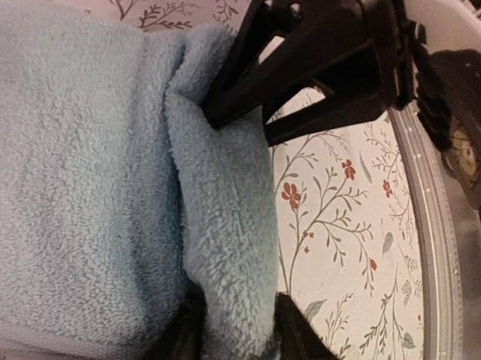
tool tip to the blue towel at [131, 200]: 0.060 meters
